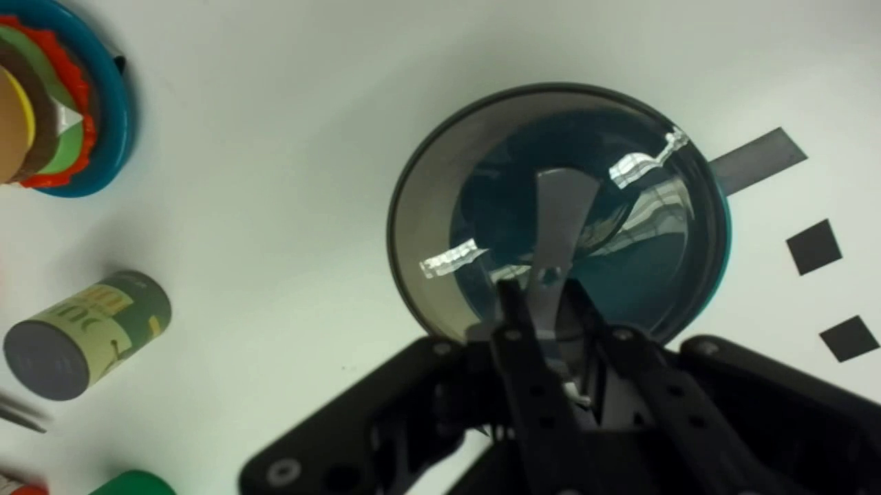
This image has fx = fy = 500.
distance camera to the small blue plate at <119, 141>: 10 in
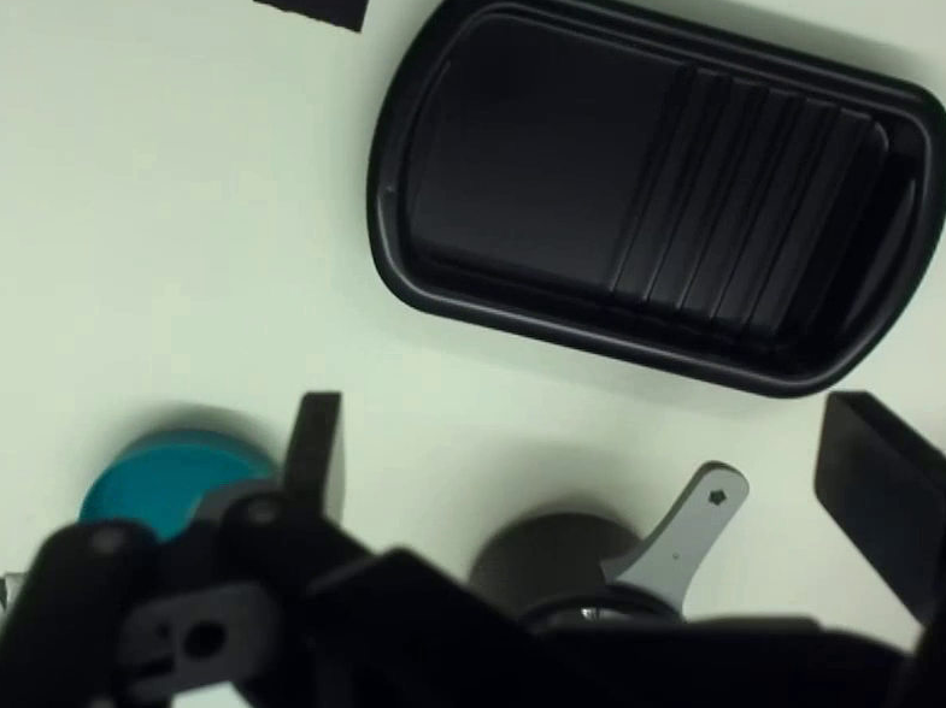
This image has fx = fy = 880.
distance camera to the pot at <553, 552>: 17 in
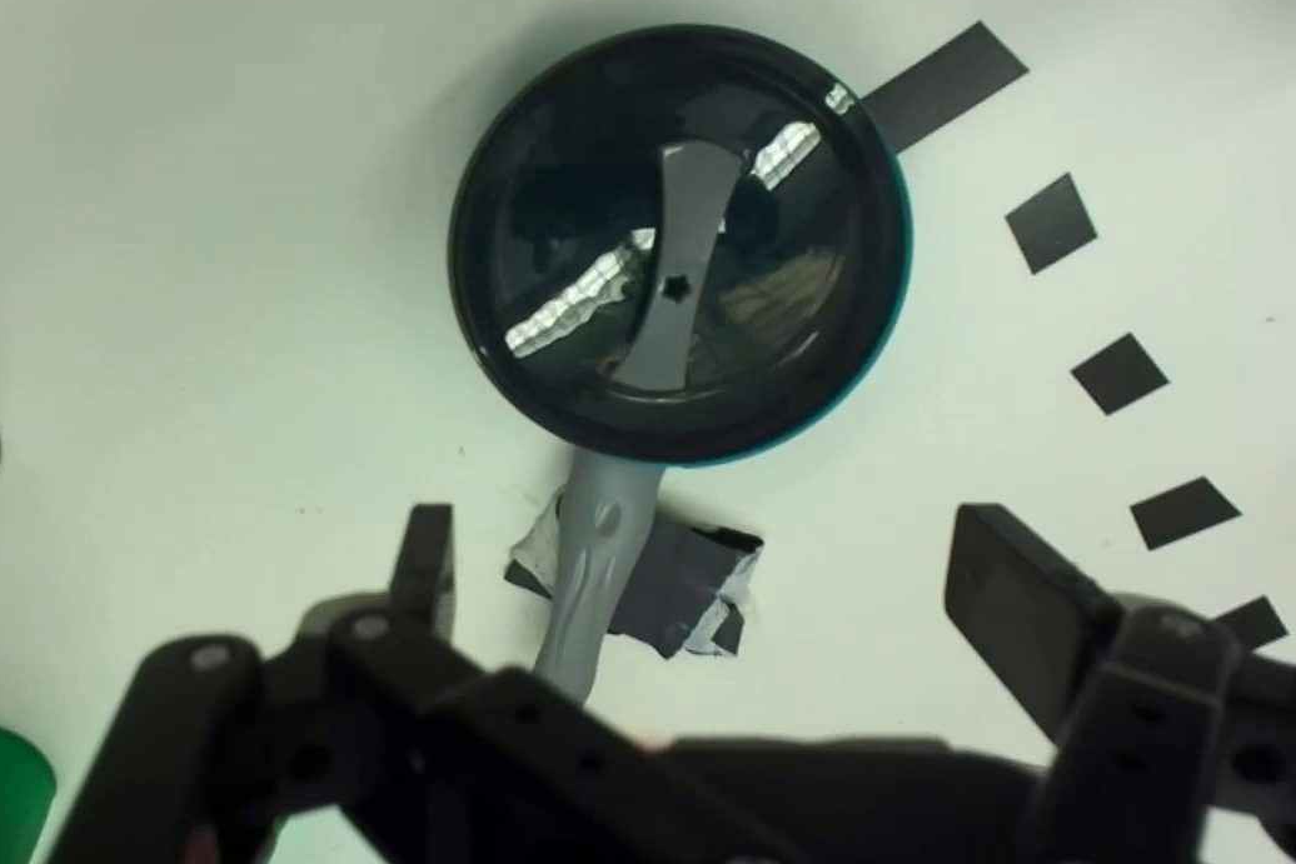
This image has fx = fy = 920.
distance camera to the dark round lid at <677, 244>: 8 in
